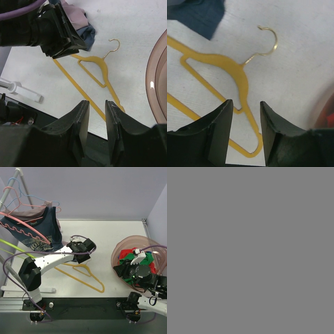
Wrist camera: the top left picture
[request] How much do the fingers need to go left or right to get in line with the translucent pink basket at (157, 69)?
[reply] Right: 13.7 cm
[request] Looking down the gripper's axis, how far ahead of the tips is the translucent pink basket at (157, 69)?
[reply] 13.6 cm
